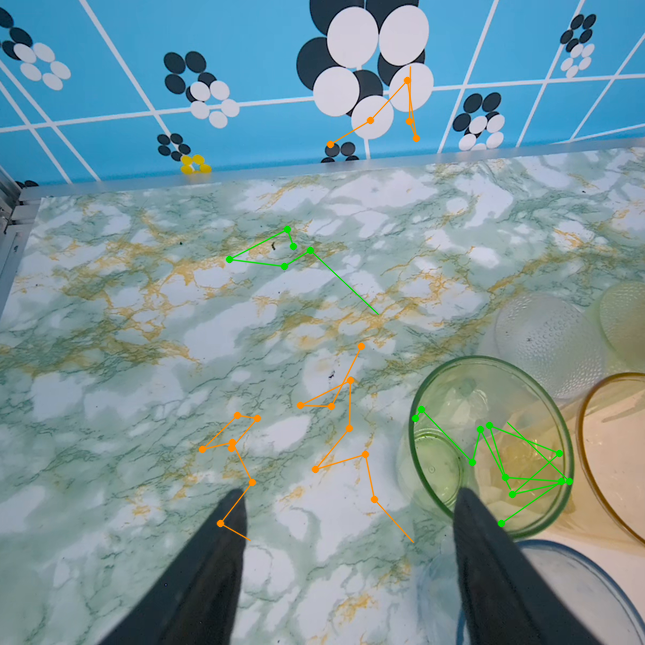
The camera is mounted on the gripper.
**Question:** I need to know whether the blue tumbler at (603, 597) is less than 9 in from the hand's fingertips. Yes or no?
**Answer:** yes

